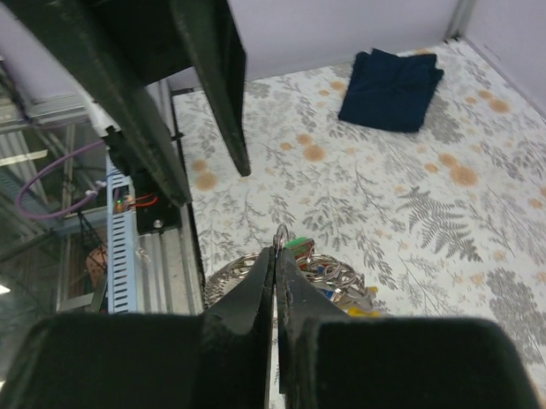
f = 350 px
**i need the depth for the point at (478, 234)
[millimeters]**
Roughly 532 mm

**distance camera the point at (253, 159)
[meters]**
Roughly 0.636 m

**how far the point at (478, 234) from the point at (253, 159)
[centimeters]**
Roughly 39.5 cm

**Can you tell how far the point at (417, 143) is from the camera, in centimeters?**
Roughly 64.5 cm

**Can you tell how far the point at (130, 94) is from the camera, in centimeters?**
Roughly 14.2 cm

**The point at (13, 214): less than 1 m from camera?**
Yes

